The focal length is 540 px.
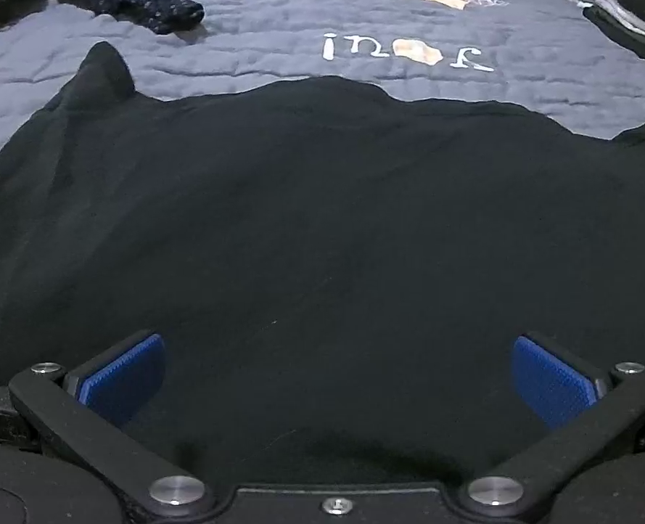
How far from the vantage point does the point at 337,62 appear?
0.520 m

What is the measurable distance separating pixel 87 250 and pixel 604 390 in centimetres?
21.0

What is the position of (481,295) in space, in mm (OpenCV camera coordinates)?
(82, 18, 275)

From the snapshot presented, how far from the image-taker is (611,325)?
264 millimetres

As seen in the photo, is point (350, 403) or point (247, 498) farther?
point (350, 403)

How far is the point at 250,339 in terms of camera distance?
233 mm

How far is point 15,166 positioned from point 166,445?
18.1 centimetres

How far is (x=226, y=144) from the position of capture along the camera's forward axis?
313 mm

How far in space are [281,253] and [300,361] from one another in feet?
0.202

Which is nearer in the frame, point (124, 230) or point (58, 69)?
point (124, 230)

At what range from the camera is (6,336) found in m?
0.192

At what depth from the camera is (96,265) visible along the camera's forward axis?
0.735ft

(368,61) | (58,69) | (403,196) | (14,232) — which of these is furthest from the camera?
(368,61)

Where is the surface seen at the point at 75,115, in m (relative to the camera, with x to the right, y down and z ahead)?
(-0.154, -0.087, 0.304)

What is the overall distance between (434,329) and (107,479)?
20.5 cm

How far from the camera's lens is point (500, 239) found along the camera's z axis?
311mm

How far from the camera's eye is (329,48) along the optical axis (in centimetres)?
54.3

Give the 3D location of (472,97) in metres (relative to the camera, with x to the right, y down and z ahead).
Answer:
(0.147, -0.159, 0.504)

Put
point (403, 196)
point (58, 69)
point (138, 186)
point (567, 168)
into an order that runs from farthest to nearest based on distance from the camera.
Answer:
point (58, 69)
point (567, 168)
point (403, 196)
point (138, 186)

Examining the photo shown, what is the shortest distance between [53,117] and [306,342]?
0.699 ft

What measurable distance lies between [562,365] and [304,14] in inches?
24.08

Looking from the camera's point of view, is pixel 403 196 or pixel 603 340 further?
pixel 403 196

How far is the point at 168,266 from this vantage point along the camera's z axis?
0.787ft
